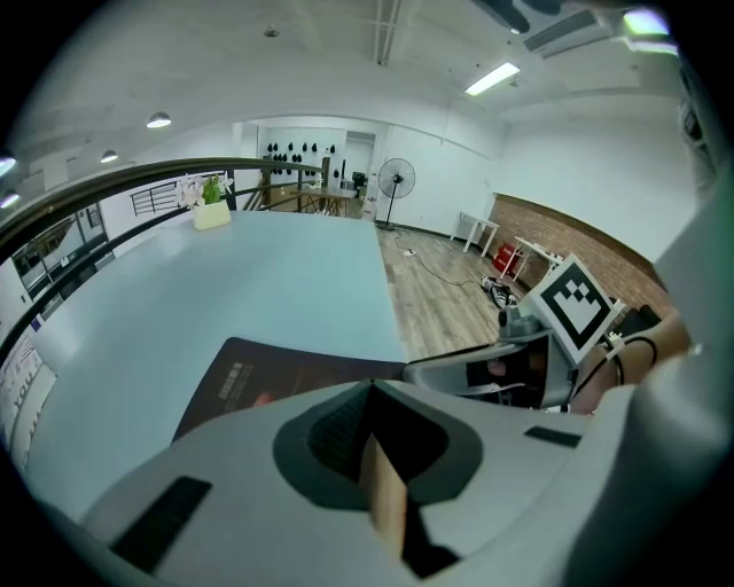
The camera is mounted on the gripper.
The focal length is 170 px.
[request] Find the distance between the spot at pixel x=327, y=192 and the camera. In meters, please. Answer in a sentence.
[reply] The distance between the lens and the spot at pixel x=327, y=192 is 1.690 meters.
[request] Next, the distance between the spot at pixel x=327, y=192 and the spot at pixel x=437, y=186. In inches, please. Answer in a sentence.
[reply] The distance from the spot at pixel x=327, y=192 to the spot at pixel x=437, y=186 is 104.9 inches.
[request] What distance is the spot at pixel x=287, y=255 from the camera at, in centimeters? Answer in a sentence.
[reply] Along the camera's viewing axis, the spot at pixel x=287, y=255 is 33.2 centimeters out.
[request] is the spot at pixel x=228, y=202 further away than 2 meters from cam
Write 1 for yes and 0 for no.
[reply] 0
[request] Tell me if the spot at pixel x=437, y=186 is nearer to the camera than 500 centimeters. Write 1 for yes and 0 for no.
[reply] 1
